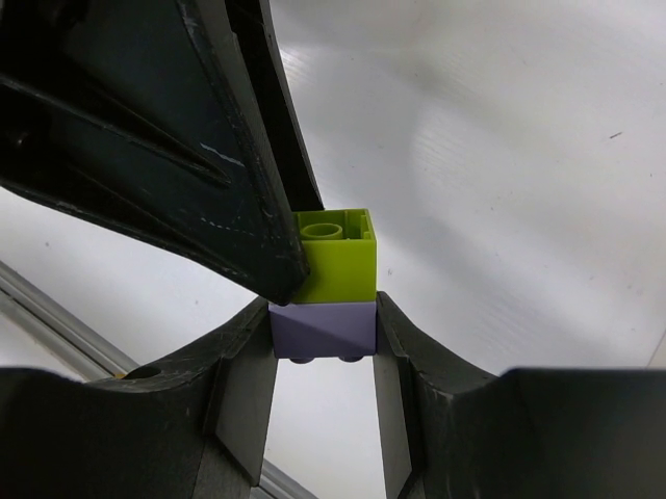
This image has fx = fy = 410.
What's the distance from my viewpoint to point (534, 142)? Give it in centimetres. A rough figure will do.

25 cm

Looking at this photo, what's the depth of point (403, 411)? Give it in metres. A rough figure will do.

0.07 m

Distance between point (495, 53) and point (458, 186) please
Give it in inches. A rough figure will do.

3 in

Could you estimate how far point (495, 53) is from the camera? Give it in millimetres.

249 mm

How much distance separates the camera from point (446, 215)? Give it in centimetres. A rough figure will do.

27 cm

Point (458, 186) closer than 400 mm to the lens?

yes

